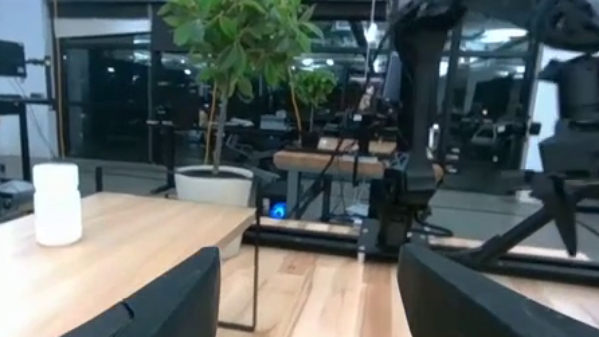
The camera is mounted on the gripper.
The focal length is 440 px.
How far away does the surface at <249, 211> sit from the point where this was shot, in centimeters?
Its depth is about 46.0 centimeters.
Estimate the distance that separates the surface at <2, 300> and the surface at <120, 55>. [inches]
It comes to 181.7 inches.
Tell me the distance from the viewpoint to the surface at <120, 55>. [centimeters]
It's about 435.8 centimeters away.
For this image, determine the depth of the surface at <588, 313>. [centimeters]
It's 60.0 centimeters away.
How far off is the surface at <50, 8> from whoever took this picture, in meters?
It's roughly 4.338 meters from the lens.
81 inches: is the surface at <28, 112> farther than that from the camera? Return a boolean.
True
